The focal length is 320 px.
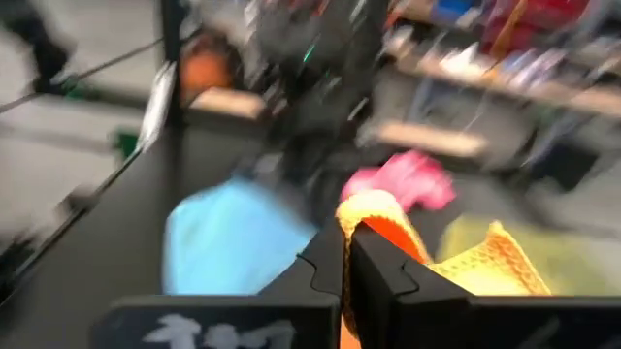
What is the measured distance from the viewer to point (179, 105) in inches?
24.16

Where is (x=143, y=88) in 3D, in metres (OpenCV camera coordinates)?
(-0.359, -0.185, 0.663)

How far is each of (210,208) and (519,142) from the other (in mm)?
3306

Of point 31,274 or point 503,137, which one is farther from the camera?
point 503,137

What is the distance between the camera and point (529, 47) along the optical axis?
370.9cm

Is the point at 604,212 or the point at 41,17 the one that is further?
the point at 604,212

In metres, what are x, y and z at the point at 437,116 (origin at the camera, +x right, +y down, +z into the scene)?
(1.153, -0.546, 2.899)

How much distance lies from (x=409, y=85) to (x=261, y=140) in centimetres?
277.4

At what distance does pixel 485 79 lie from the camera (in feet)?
6.358

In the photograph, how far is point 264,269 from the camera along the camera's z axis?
35.0 cm

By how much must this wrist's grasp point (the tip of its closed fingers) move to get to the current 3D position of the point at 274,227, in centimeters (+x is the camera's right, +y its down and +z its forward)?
(-5.9, 4.6, 28.9)

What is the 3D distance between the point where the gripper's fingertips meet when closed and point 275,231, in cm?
29.3

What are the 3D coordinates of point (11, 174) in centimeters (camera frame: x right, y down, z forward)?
(-145.0, -0.4, 150.1)

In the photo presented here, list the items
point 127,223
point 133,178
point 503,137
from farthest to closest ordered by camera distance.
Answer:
point 503,137 > point 133,178 > point 127,223

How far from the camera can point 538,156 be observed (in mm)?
2530

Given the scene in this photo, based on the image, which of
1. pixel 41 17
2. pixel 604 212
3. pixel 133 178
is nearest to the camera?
pixel 133 178

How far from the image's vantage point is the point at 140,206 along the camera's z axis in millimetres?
417

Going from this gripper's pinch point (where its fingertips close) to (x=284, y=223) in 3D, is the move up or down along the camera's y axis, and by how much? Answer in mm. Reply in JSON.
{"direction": "down", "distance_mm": 43}

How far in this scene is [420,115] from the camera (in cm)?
282.7

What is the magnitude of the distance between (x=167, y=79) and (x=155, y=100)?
45 millimetres

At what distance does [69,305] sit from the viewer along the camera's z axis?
0.969 ft

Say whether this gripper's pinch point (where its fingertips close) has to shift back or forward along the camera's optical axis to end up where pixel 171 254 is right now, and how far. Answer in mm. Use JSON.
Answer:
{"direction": "forward", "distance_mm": 243}

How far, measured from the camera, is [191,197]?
451 millimetres

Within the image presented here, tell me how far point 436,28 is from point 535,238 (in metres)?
3.800

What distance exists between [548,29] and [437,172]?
13.839 ft

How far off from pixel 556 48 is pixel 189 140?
4.556m

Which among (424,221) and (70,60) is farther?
(70,60)
